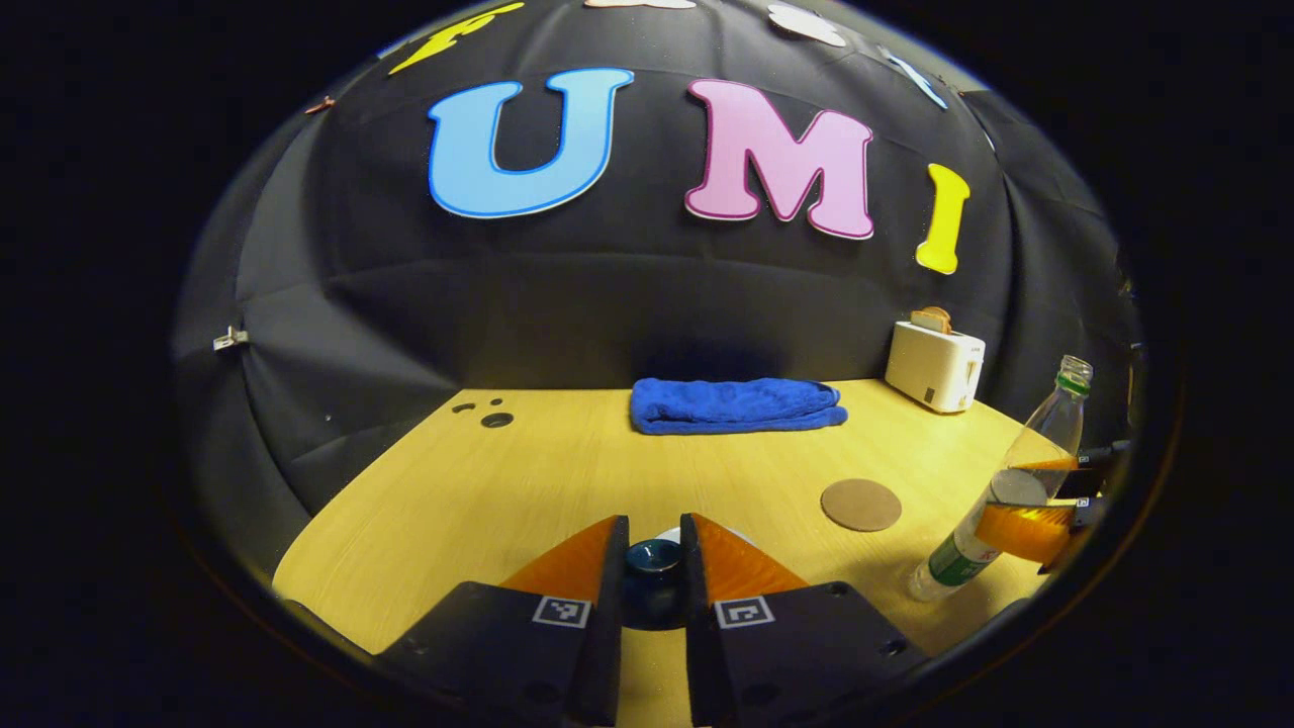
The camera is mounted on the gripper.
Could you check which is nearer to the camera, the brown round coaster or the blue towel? brown round coaster
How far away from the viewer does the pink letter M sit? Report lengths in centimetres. 36.5
